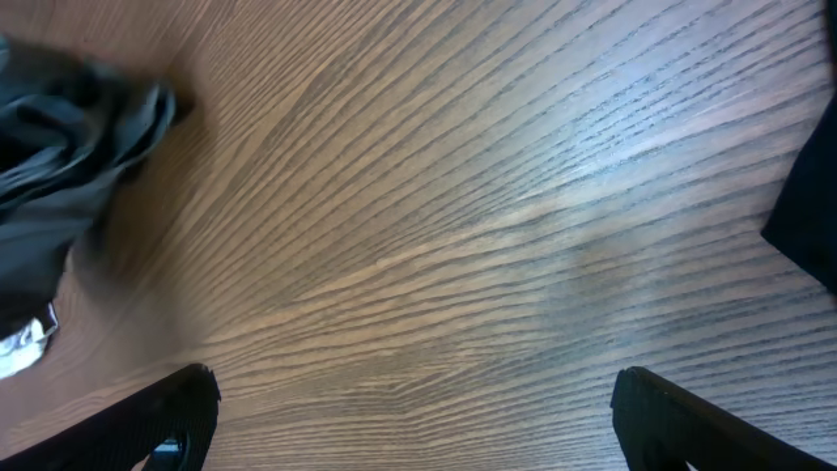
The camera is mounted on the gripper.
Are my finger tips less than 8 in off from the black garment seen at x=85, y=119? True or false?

false

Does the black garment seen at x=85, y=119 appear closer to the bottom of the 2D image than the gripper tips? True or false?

false

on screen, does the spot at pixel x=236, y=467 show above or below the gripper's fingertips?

below

